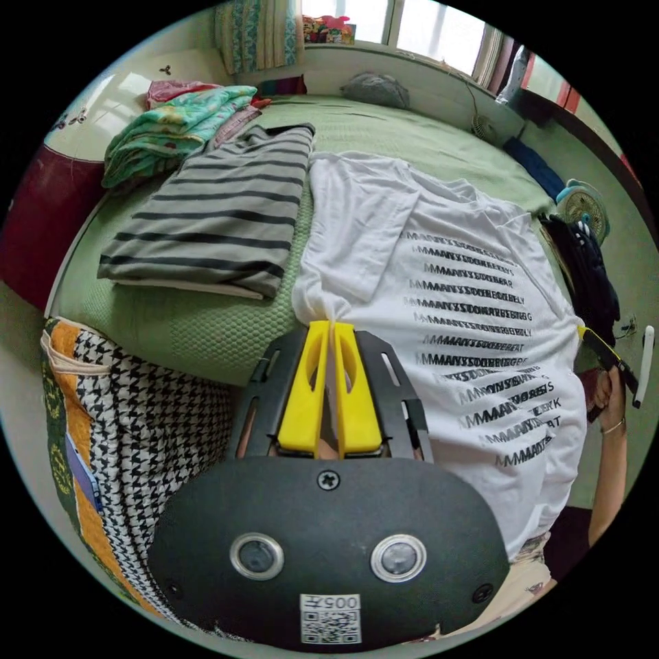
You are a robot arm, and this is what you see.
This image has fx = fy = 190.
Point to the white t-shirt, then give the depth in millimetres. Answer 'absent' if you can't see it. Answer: (445,287), 258 mm
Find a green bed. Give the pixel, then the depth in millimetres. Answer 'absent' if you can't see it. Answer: (206,329), 226 mm
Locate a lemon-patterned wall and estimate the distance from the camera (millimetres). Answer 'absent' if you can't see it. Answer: absent
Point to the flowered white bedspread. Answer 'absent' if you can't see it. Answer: absent
